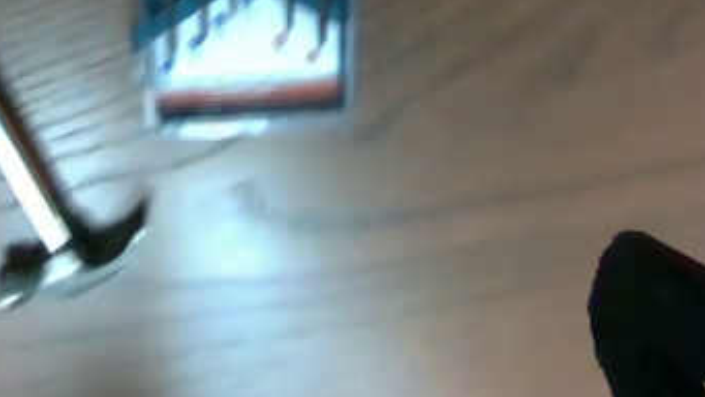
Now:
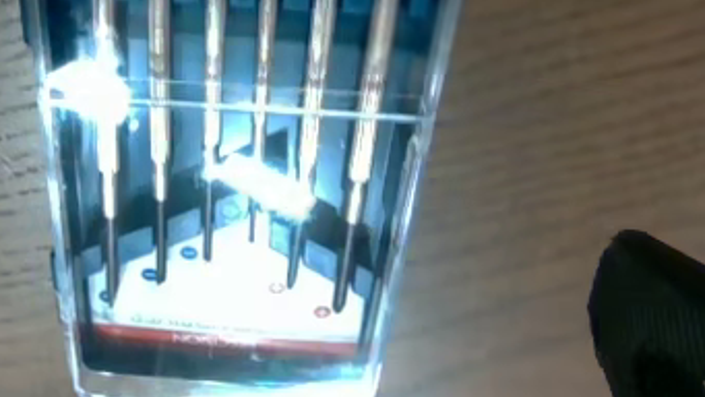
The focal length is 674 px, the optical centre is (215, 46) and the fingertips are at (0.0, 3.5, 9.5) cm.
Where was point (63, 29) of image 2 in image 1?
out of view
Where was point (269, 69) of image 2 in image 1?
out of view
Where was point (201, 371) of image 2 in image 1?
[236, 113]
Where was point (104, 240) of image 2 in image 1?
[161, 18]
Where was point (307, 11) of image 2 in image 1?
out of view
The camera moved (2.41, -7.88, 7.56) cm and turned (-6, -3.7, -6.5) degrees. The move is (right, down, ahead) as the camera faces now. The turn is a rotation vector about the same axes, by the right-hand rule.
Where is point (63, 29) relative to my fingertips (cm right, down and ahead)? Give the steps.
Same point in image 1: out of view, so can't triangulate
Estimated depth ~ 12.4 cm
Right of the camera = (x - centre x) * depth / focal length = (63 - 215) * 12.4 / 674 = -2.8 cm
Down from the camera = (y - centre y) * depth / focal length = (29 - 46) * 12.4 / 674 = -0.3 cm
Offset = (right, down, depth) - fingertips = (-2.8, -0.3, 12.4) - (0.0, 3.5, 9.5) = (-2.8, -3.8, 2.9) cm
Between the fingers? no
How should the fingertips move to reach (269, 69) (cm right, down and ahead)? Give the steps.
Same point in image 1: out of view, so can't triangulate
Estimated depth ~ 12.6 cm
Right of the camera = (x - centre x) * depth / focal length = (269 - 215) * 12.6 / 674 = 1.0 cm
Down from the camera = (y - centre y) * depth / focal length = (69 - 46) * 12.6 / 674 = 0.4 cm
Offset = (right, down, depth) - fingertips = (1.0, 0.4, 12.6) - (0.0, 3.5, 9.5) = (1.0, -3.1, 3.1) cm
Between the fingers? no
